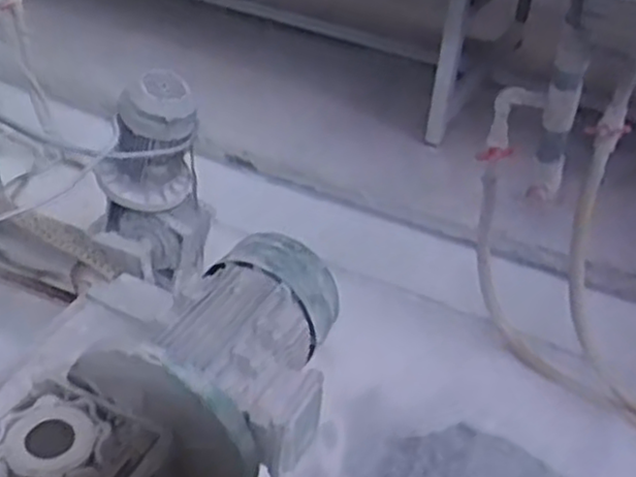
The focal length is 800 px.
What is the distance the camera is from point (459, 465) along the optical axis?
1611 mm

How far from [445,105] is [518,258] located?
533 mm

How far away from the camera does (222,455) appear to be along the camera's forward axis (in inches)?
26.32

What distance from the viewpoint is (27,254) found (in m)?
1.941

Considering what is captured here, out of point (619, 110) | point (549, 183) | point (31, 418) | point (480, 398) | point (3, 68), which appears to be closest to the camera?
point (31, 418)

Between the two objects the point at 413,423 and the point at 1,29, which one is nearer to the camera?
the point at 413,423

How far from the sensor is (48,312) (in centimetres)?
172.6

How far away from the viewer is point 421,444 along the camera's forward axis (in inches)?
65.78

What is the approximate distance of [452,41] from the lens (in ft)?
6.699

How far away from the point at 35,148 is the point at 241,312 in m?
1.634

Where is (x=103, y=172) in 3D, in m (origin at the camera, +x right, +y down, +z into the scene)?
(-0.417, -0.128, 1.540)

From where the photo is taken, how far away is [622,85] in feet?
4.219

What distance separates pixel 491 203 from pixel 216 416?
3.792ft

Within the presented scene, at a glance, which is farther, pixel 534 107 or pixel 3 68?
pixel 3 68

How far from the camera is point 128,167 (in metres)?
1.520

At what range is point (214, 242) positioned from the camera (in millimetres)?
1922

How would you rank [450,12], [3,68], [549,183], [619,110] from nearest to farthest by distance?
[619,110] < [549,183] < [450,12] < [3,68]

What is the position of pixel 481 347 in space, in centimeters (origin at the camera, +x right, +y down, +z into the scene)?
(35.1, 23.4, 172.9)

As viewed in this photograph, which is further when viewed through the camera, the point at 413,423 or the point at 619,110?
the point at 413,423

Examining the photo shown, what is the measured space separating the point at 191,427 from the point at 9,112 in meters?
1.869

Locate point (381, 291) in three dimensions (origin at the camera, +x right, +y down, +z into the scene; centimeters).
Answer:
(13.9, 11.6, 175.6)

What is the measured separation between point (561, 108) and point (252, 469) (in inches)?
36.70

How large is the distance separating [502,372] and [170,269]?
2.416ft
